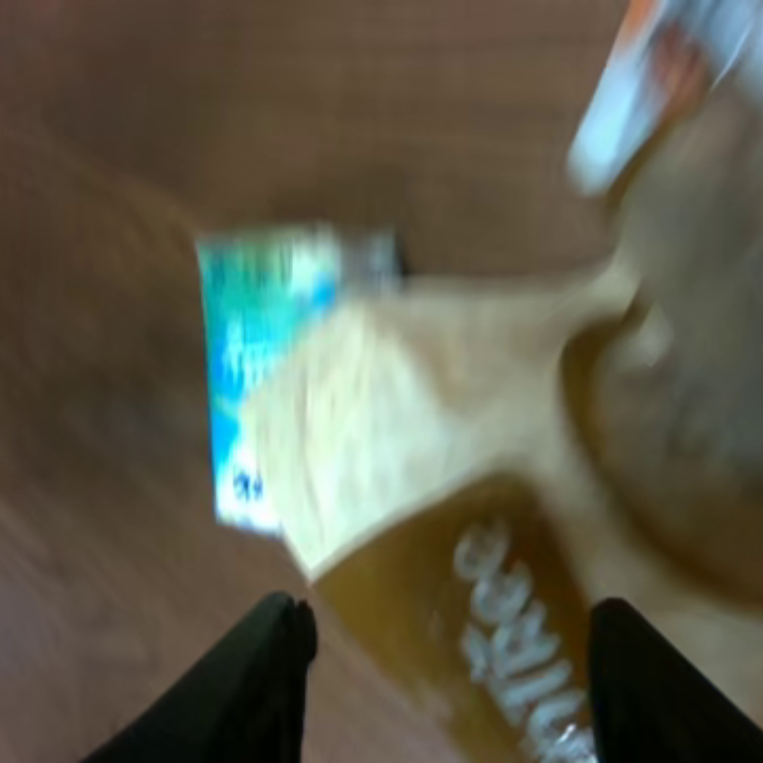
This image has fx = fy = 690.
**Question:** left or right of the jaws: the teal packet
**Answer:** Left.

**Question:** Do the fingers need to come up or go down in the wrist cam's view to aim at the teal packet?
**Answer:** Up.

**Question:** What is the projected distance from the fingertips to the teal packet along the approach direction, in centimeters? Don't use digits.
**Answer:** Eight centimetres.

